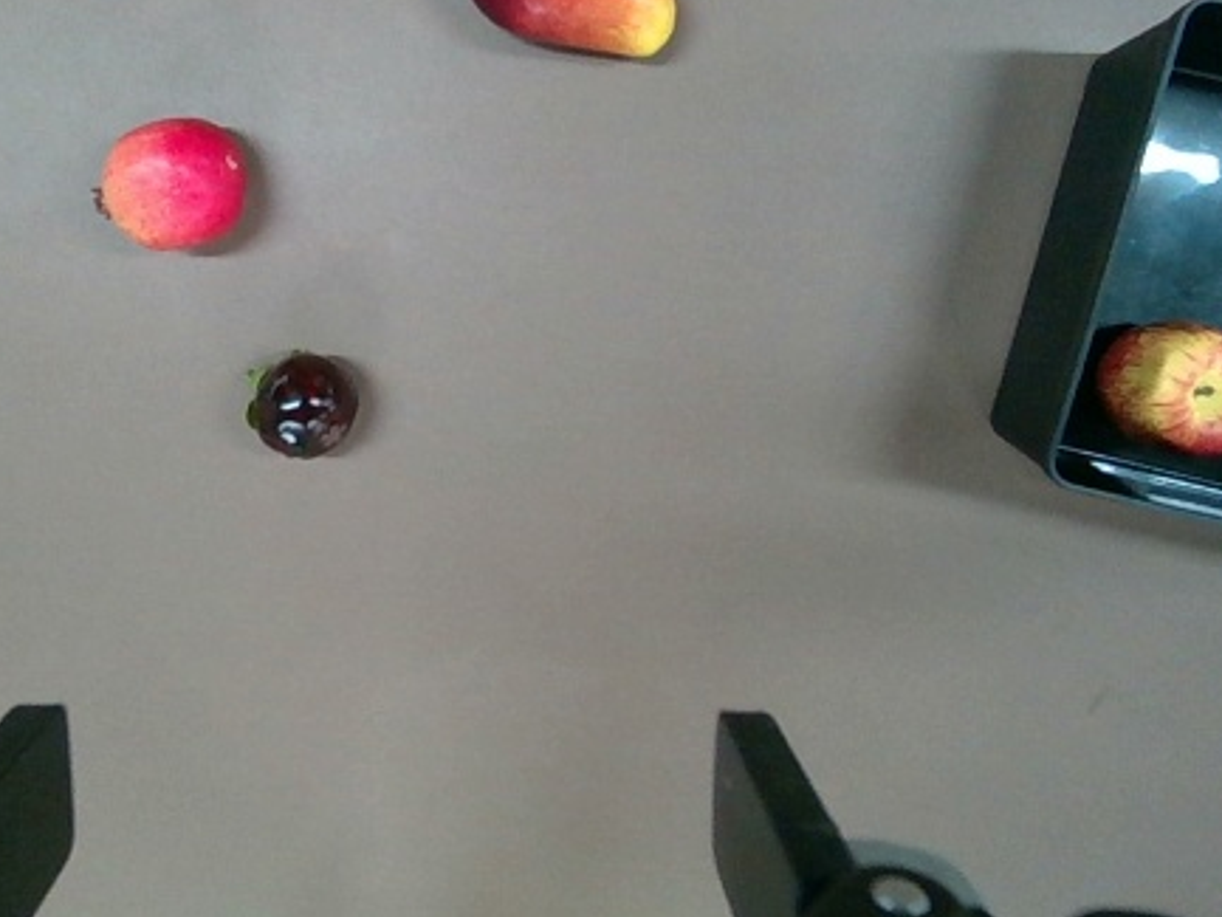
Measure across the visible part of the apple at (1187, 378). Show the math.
Actual size ≈ 6.3 cm
Edges: (1166, 443), (1204, 328)
Size in pixels = √((1204 - 1166)² + (443 - 328)²) = 121 px
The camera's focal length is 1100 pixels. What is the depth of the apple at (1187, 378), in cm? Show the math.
Depth = focal length · actual size / size in pixels = 1100 · 6.3 / 121 = 57.3 cm
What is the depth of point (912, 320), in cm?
63.2
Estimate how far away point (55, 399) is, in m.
0.685
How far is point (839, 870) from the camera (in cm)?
11.3
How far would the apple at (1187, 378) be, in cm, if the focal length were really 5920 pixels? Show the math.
Depth = focal length · actual size / size in pixels = 5920 · 6.3 / 121 = 308.2 cm
